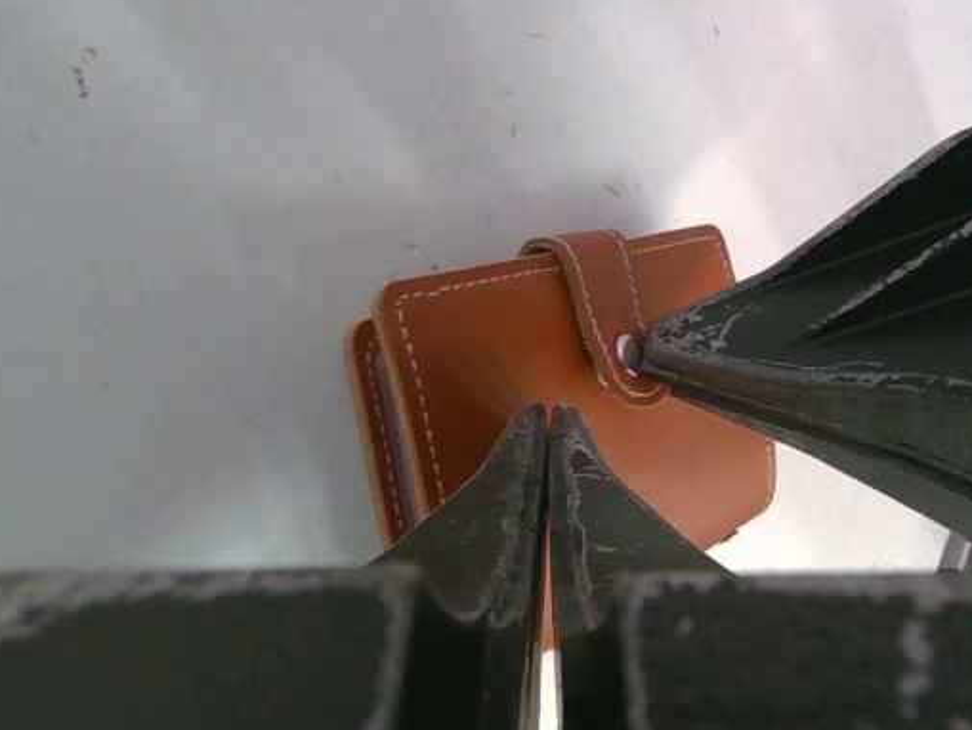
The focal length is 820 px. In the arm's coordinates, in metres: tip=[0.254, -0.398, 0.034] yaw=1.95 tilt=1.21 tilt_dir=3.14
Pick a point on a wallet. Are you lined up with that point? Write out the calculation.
Wallet: pixel (493, 339)
Where the gripper would land if lowered straight down: (547, 421)
Gap right in the image ≈ -0.007 m
Gap up in the image ≈ 0.015 m
Image right, in the arm's axes = (cos(yaw), sin(yaw)) = (cos(1.95), sin(1.95)) = (-0.370, 0.929)
Image up, in the arm's axes = (-sin(yaw), cos(yaw)) = (-0.929, -0.370)
Move = gap right · image right + gap up · image up = -0.007 · (-0.370, 0.929) + 0.015 · (-0.929, -0.370) = (-0.011, -0.012) m
Goal = tip + move = (0.254, -0.398) + (-0.011, -0.012) = (0.243, -0.410) m
Length of the move = √((-0.011)² + (-0.012)²) = 0.016 m
Lined up (within 0.02 m)? 0.016 < 0.02, so yes
